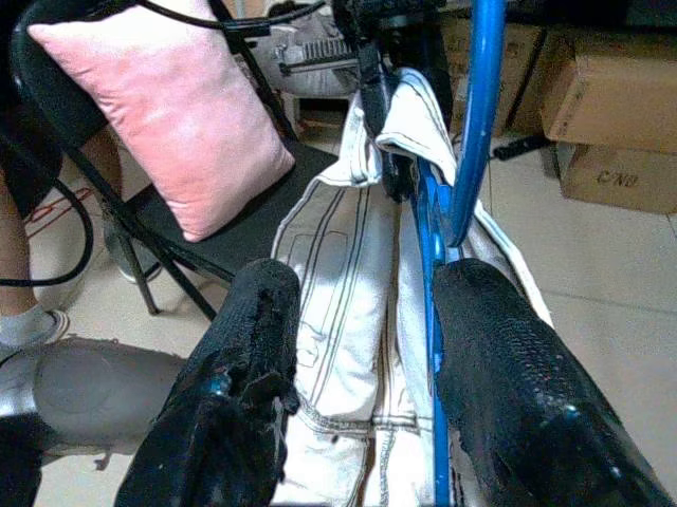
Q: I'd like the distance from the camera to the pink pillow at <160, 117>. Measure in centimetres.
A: 68.3
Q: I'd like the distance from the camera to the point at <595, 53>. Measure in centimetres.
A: 105.6
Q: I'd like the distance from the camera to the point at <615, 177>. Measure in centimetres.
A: 114.9
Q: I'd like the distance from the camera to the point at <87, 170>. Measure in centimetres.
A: 69.7
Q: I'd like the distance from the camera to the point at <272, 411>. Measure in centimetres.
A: 6.8
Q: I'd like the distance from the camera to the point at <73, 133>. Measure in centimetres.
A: 69.0
